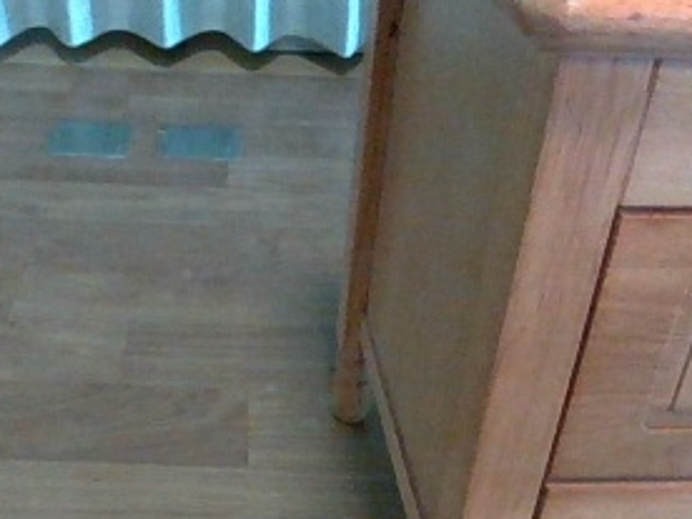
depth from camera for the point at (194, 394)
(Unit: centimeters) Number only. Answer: 102.6
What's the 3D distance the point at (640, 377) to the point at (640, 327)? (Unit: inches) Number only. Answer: 1.1
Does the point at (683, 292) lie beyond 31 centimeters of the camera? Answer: yes
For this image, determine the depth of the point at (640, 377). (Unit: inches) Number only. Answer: 18.8
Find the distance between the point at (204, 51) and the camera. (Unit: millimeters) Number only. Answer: 2086
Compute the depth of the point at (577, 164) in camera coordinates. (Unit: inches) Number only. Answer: 16.1
